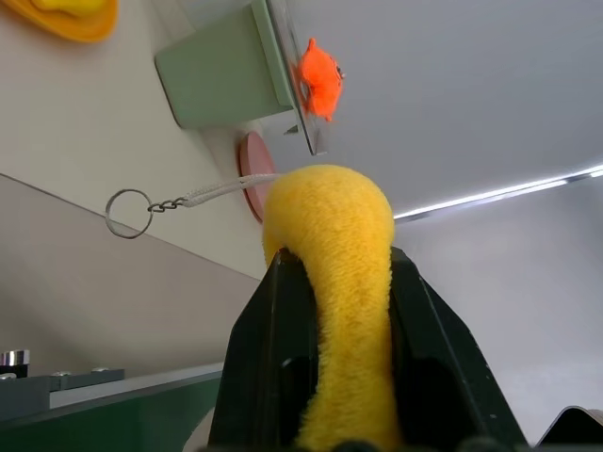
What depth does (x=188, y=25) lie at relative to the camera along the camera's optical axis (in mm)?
568

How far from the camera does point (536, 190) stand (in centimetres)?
118.8

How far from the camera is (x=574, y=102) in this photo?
875 millimetres

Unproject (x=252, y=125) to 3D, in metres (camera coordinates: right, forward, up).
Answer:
(-0.100, 0.788, 0.217)

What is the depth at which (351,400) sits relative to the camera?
0.059 metres

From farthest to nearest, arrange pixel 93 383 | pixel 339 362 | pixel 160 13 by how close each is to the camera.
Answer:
pixel 160 13
pixel 93 383
pixel 339 362

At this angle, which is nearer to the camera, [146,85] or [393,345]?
[393,345]

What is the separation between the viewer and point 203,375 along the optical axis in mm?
241

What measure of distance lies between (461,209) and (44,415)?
4.214 ft

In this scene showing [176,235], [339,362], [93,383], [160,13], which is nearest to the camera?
[339,362]

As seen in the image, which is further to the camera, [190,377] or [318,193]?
[190,377]

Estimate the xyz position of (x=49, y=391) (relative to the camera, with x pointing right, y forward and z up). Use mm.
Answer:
(-92, 135, -60)

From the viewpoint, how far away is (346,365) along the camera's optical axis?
0.061 m

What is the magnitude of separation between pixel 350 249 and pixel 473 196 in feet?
4.399

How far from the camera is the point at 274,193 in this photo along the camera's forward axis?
3.58 inches

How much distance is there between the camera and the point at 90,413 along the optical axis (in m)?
0.149

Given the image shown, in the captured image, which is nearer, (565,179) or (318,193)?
(318,193)

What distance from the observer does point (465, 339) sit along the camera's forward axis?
0.201 ft

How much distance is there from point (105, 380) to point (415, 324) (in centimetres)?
15.6

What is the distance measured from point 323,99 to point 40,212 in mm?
391

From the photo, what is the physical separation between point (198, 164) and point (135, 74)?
13.5 centimetres

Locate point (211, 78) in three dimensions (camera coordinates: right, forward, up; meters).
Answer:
(-0.102, 0.425, 0.172)
